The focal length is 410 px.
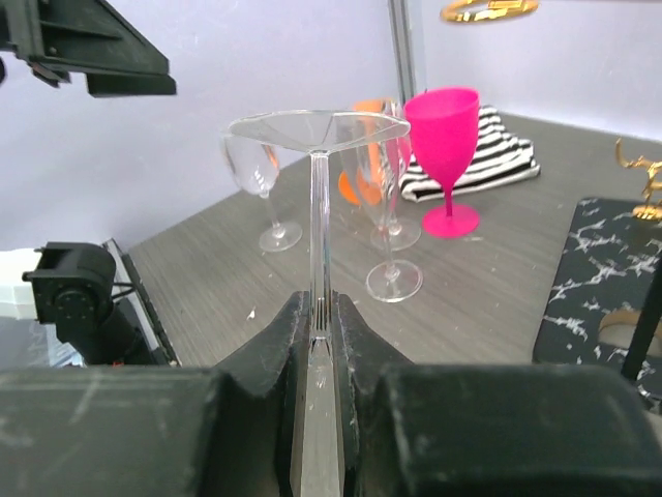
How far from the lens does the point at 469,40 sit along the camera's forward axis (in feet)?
2.535

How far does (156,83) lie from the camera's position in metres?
0.380

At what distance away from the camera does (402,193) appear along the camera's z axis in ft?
1.993

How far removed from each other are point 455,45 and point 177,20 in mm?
522

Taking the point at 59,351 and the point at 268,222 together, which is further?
the point at 268,222

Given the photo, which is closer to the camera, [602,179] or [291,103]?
[602,179]

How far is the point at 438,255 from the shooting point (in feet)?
1.654

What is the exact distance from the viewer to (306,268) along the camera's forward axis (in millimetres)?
545

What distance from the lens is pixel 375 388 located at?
4.1 centimetres

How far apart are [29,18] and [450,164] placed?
39.4 cm

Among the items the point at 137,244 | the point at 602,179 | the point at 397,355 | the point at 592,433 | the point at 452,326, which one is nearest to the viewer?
the point at 592,433

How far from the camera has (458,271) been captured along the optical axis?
0.473 meters

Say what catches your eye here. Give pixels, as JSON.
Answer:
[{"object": "pink glass", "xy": [445, 135]}, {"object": "clear wine glass", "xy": [321, 206]}]

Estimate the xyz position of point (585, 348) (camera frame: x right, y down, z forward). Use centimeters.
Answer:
(22.1, 8.1, 34.1)

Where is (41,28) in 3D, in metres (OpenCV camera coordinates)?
(-0.183, -0.145, 0.259)

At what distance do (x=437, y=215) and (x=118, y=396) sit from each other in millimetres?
561

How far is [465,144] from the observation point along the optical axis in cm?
44.9

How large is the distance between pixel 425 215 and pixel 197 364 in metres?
0.355
